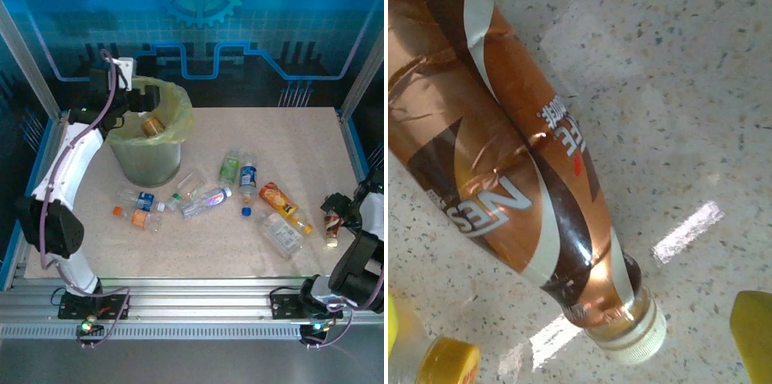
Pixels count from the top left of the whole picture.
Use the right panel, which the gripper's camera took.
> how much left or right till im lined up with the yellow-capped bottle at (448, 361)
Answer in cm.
left: 4.9 cm
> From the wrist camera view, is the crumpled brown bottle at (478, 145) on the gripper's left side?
yes
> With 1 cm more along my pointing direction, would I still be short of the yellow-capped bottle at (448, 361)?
yes
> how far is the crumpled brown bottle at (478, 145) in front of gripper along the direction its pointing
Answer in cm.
around 2.3 cm
